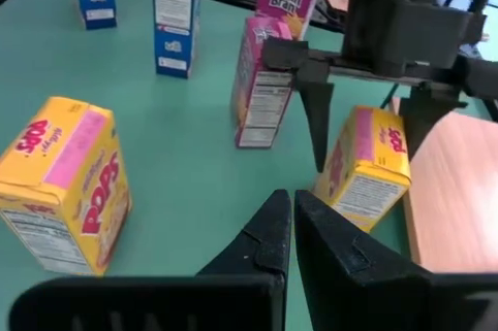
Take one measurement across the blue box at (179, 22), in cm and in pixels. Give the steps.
True size: about 4.8 cm
Endpoints: (154, 22), (197, 22)
Size in pixels = 197 - 154 = 43 px
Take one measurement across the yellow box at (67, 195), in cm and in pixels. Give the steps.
True size: about 8.8 cm
Endpoints: (26, 245), (117, 137)
Size in pixels = sqrt((117 - 26)^2 + (245 - 137)^2) = 141 px
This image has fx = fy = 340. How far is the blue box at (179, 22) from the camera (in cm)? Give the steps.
Distance from the camera = focal length * true size / size in pixels = 340 * 4.8 / 43 = 38.0 cm
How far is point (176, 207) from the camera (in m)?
0.316
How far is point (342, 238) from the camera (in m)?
0.072
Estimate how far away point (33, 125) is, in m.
0.191
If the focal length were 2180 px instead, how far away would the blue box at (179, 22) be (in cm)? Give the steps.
Distance from the camera = focal length * true size / size in pixels = 2180 * 4.8 / 43 = 243.3 cm
